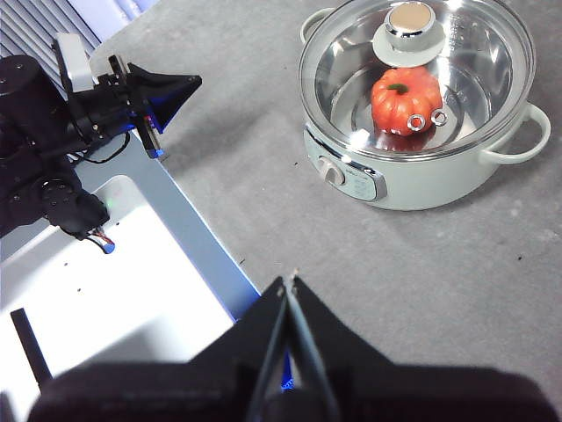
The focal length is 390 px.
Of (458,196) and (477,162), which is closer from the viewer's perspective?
(477,162)

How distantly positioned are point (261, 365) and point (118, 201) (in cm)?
58.5

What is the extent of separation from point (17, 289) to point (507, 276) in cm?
65.3

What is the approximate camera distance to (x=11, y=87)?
1.198 ft

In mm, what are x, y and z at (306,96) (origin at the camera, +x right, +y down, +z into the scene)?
(20, -128, 446)

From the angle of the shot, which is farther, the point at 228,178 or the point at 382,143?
the point at 228,178

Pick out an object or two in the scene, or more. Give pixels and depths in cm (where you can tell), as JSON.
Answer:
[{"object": "orange-red pumpkin", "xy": [404, 98], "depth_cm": 43.9}, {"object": "pot", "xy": [421, 180], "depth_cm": 40.5}, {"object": "glass lid", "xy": [419, 74]}]

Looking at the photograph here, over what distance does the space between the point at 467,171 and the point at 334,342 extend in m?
0.368

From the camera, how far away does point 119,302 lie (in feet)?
1.745

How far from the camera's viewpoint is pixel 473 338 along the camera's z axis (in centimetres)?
42.3

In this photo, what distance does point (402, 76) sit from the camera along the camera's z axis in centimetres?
44.4

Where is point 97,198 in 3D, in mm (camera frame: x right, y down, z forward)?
(-279, -17, 581)

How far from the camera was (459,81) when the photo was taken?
49.3 cm

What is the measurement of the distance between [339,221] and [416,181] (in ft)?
0.436

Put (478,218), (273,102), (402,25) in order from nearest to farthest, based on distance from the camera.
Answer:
(402,25) < (478,218) < (273,102)

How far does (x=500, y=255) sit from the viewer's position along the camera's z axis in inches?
17.78

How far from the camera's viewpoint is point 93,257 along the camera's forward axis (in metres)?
0.570

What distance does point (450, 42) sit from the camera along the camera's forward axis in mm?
472
